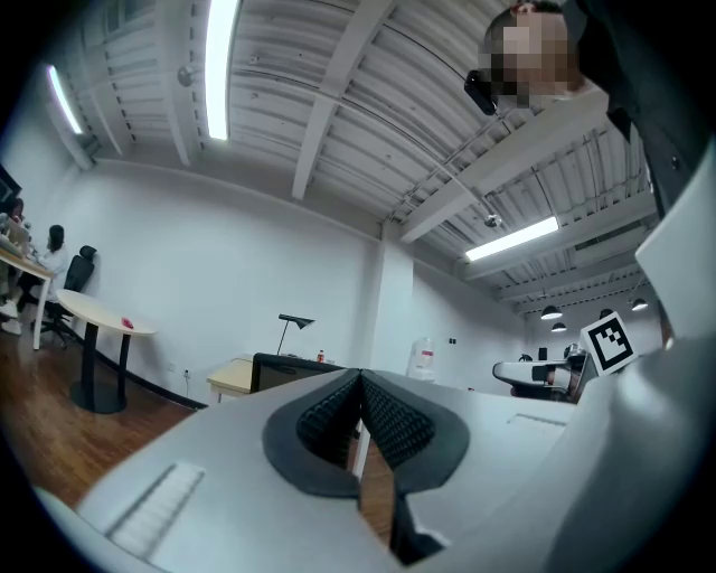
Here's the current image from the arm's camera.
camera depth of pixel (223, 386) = 25.8 inches
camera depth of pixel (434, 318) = 112.0 inches
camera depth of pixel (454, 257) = 131.6 inches
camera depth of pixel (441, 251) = 127.6 inches
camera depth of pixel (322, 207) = 90.3 inches
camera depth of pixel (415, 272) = 113.4 inches
